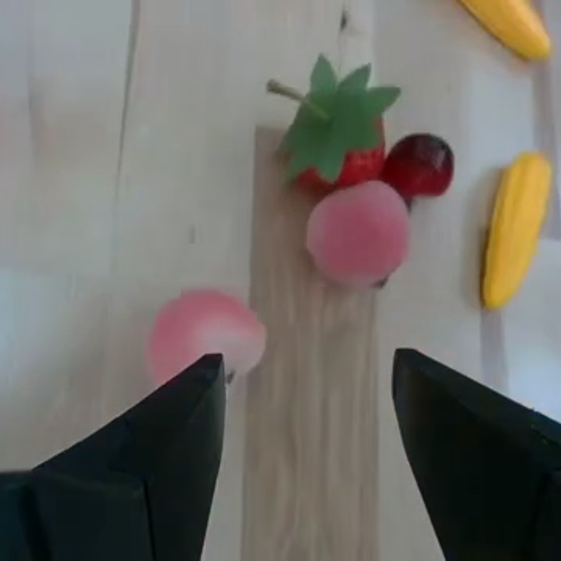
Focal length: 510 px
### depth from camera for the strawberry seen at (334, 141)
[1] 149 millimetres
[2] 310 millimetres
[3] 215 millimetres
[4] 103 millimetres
[1]

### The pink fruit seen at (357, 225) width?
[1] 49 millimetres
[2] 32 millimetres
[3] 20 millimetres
[2]

